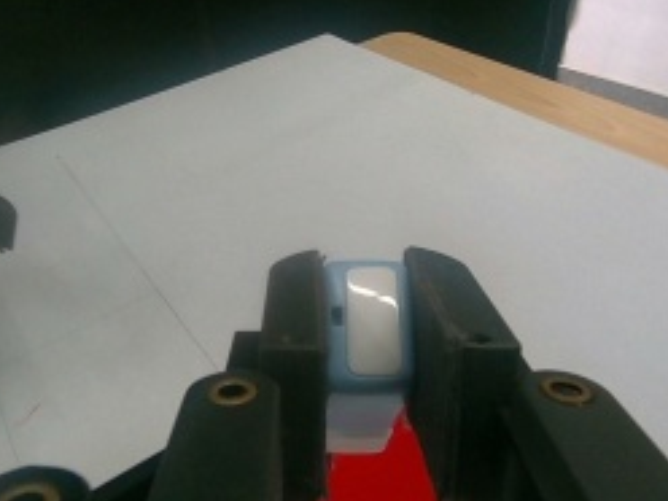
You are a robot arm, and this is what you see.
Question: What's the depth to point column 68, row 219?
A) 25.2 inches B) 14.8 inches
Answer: B

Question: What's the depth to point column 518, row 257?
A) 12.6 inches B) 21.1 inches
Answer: A

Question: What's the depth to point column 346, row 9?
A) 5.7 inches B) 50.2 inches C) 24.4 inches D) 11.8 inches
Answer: B

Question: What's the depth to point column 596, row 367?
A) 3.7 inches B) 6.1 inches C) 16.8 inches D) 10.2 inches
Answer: D

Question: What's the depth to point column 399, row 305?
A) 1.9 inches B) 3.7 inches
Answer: B

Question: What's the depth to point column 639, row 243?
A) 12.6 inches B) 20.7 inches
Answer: A

